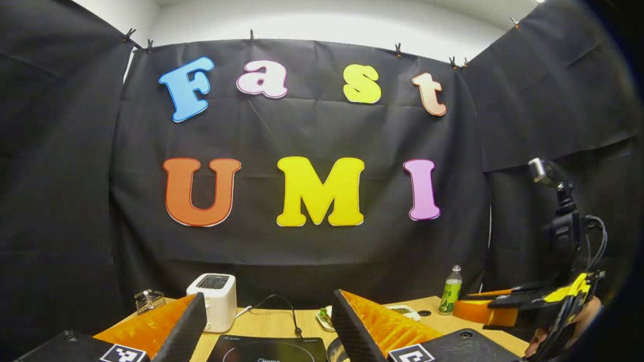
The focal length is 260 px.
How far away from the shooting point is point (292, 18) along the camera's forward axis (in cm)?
150.4

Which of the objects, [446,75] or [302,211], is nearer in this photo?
[302,211]

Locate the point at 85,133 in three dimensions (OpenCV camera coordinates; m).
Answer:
(-0.843, -0.211, 0.607)

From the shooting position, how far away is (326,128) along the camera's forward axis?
1003 millimetres

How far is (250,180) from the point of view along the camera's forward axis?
918 millimetres

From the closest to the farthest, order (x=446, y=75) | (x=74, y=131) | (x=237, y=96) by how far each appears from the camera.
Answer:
(x=74, y=131) < (x=237, y=96) < (x=446, y=75)

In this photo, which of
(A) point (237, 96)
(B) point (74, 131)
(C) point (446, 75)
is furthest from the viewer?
(C) point (446, 75)

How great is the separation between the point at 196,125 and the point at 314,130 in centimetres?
48.0

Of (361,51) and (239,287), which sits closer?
(239,287)

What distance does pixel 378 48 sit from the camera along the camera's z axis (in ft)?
3.715

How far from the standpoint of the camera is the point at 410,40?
1.248 meters

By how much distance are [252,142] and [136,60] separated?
0.783 metres

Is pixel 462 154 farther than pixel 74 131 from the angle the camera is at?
Yes

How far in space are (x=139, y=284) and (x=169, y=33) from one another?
193.1cm

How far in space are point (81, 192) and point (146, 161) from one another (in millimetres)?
311

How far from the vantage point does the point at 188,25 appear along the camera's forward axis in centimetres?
138.6

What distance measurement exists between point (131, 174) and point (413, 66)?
1.438 m

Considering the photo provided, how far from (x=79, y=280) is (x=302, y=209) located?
0.906 m

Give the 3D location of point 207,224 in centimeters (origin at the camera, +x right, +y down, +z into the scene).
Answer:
(-41.9, 18.5, 85.7)

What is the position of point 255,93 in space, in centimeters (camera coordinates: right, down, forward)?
(-26.3, -41.3, 96.6)

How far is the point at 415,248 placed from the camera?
0.977 m

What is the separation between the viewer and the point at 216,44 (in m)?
0.964

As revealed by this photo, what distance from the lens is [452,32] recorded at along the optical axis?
5.016 feet
